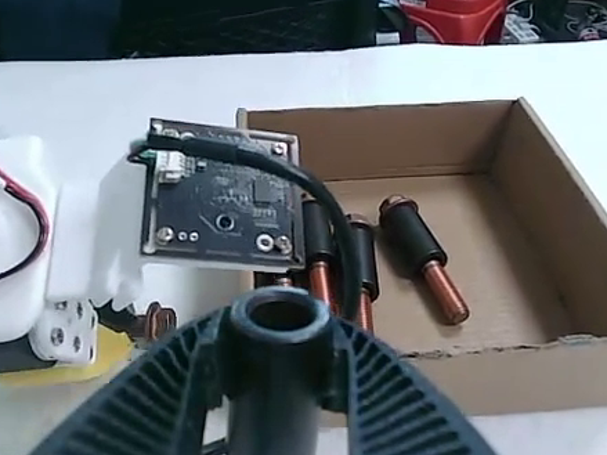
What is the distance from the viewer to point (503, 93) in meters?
0.421

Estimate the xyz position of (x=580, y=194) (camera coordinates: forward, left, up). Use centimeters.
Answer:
(27.0, -11.9, 1.4)

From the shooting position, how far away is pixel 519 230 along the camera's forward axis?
0.318 meters

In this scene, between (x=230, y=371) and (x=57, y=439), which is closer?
(x=57, y=439)

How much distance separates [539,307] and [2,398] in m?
0.231

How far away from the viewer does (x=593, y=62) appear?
453 millimetres

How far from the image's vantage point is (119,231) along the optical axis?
16.7cm

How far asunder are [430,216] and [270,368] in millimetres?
223

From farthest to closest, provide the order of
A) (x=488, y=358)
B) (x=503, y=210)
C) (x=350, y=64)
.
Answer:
(x=350, y=64)
(x=503, y=210)
(x=488, y=358)

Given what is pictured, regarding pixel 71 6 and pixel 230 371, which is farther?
pixel 71 6

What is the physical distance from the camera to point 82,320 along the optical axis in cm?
20.3

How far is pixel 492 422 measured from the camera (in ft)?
0.800

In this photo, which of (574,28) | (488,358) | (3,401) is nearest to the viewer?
(488,358)

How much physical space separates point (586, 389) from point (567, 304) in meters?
0.052

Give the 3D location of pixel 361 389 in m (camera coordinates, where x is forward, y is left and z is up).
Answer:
(0.107, -0.010, -0.028)

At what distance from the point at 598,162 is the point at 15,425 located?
0.331 m

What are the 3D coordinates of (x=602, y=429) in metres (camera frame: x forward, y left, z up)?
(0.243, -0.116, -0.078)

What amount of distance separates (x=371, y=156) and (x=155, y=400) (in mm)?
250

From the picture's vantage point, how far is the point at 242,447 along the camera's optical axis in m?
0.127

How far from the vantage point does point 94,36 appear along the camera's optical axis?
0.485 metres

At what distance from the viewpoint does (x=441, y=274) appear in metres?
0.281

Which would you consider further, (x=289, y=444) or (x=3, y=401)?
(x=3, y=401)

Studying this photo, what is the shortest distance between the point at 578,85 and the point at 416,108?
0.176 meters
